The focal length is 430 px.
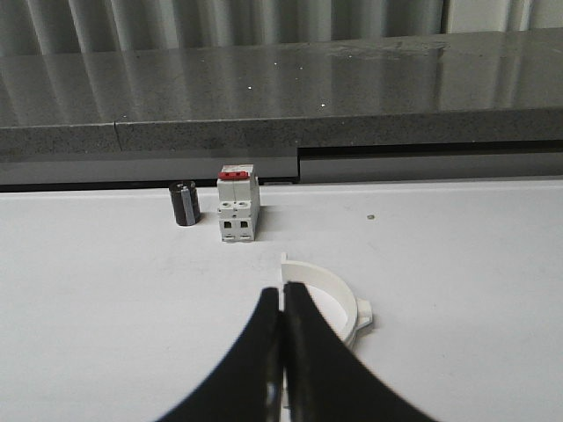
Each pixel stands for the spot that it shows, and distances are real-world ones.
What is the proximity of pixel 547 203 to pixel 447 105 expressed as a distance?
0.527 feet

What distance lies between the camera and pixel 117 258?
458 millimetres

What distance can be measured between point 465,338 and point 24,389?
0.33m

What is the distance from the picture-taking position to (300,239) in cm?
46.9

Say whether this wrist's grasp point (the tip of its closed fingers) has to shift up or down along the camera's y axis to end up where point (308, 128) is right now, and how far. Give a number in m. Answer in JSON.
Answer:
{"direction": "up", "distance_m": 0.120}

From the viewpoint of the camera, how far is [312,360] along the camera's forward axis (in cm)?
7.8

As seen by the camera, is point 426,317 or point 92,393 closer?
point 92,393

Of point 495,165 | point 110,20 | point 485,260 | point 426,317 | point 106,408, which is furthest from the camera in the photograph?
point 110,20

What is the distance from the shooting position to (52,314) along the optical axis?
388 mm

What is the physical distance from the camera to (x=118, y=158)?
579 mm

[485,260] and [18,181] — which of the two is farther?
[18,181]

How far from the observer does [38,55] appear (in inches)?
43.46

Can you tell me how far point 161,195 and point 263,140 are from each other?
15.9 centimetres

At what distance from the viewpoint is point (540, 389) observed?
0.29m

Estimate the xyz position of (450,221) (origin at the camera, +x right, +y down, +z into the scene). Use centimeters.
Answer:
(19.1, 2.3, 48.3)

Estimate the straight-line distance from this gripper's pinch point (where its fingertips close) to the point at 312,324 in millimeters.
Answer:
27

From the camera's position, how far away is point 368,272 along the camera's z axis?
1.356 ft

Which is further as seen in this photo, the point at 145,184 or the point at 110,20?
the point at 110,20

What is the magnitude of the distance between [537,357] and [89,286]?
38.4 cm

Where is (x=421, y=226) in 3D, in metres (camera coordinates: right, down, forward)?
(0.157, 0.028, 0.477)

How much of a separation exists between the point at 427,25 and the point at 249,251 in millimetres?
866

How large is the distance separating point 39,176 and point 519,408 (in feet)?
2.00

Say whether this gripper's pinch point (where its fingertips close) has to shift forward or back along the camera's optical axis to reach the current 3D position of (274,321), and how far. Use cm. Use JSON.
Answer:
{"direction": "back", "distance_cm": 2.4}

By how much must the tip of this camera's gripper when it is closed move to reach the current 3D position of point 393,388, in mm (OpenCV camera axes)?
(76, 97, 184)

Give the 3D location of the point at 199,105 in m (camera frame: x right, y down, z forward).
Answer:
(-0.109, -0.132, 0.599)

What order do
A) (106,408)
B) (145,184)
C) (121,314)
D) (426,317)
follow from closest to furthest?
(106,408) < (426,317) < (121,314) < (145,184)

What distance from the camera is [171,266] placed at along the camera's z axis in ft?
1.44
